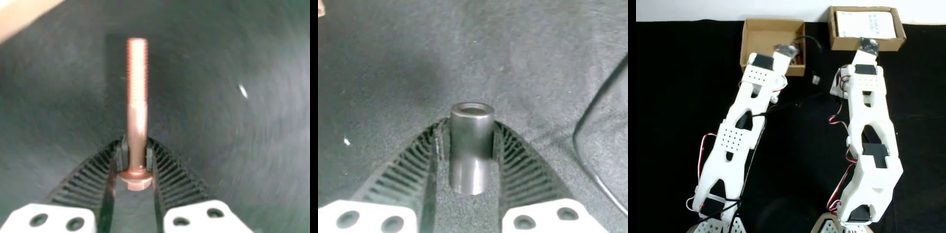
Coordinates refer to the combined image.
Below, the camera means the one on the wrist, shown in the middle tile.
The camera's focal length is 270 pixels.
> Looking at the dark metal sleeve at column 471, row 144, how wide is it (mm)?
19 mm.
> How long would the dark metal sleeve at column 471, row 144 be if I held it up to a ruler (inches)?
1.6 in.
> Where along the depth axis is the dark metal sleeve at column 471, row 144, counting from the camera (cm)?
11.5 cm.
